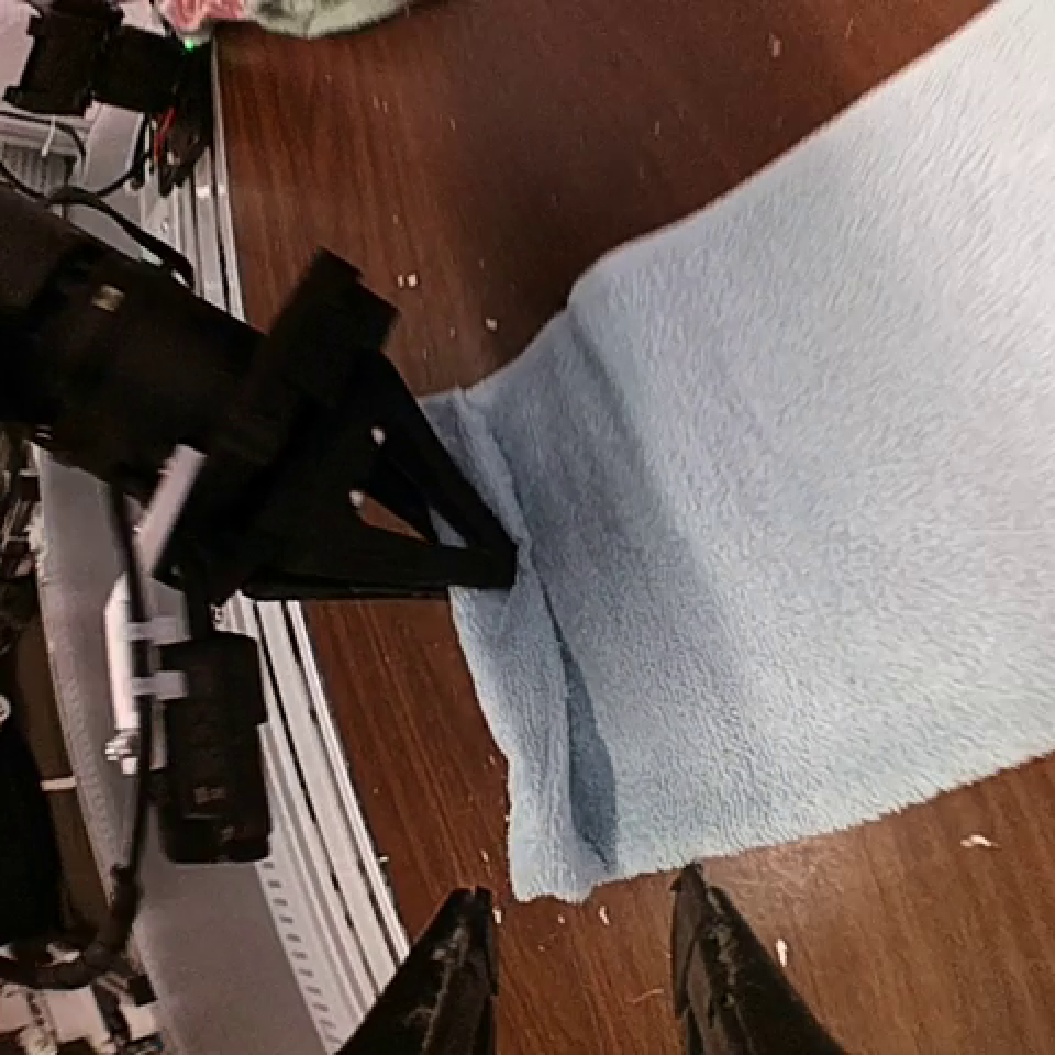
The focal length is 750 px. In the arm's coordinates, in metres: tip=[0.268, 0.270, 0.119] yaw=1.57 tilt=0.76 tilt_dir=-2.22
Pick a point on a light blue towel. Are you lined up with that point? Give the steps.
Light blue towel: pixel (873, 471)
Going straight down, the gripper lands at: (835, 739)
Offset right in the image ≈ 0.011 m
Offset up in the image ≈ 0.067 m
Image right, in the arm's axes = (cos(yaw), sin(yaw)) = (cos(1.57), sin(1.57)) = (0.001, 1.000)
Image up, in the arm's axes = (-sin(yaw), cos(yaw)) = (-1.000, 0.001)
Move = offset right × image right + offset up × image up = 0.011 × (0.001, 1.000) + 0.067 × (-1.000, 0.001) = (-0.067, 0.011) m
New position = tip + move = (0.268, 0.270) + (-0.067, 0.011) = (0.201, 0.281) m
Length of the move = √((-0.067)² + 0.011²) = 0.068 m
Lined up (within 0.02 m)? 0.068 ≥ 0.02, so no
